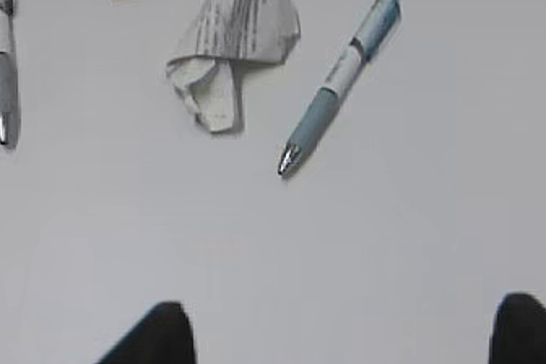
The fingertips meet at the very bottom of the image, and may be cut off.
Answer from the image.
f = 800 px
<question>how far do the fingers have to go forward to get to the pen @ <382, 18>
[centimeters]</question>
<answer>33.8 cm ahead.</answer>
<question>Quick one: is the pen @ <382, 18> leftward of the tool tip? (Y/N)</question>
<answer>N</answer>
